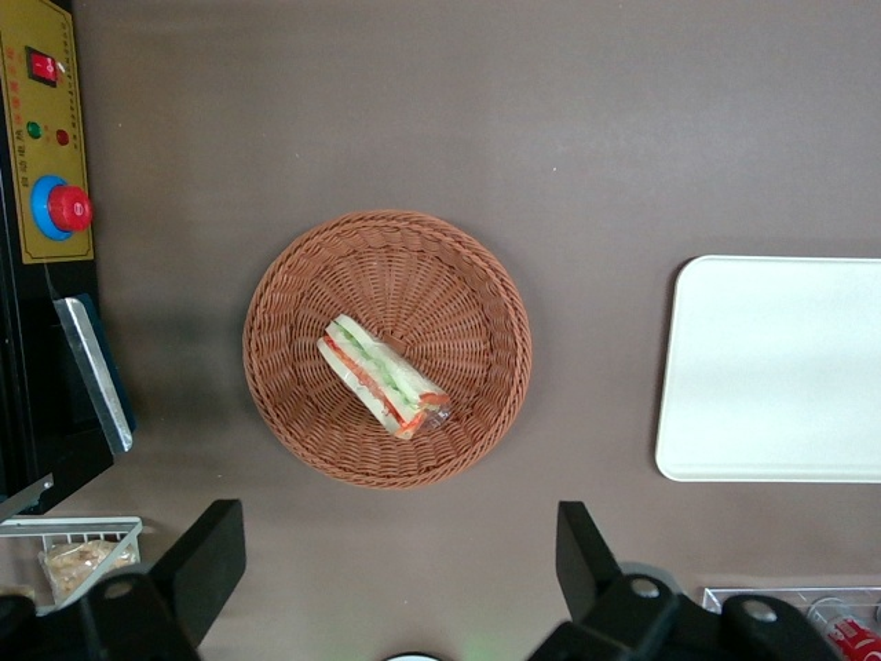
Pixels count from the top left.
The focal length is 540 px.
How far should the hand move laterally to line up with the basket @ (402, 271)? Left: 3 centimetres.
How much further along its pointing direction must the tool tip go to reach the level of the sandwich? 33 centimetres.
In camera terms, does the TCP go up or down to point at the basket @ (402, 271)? Up.
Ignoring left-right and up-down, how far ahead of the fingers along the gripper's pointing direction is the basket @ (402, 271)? 41 centimetres.
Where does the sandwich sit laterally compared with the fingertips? Left: 3 centimetres.
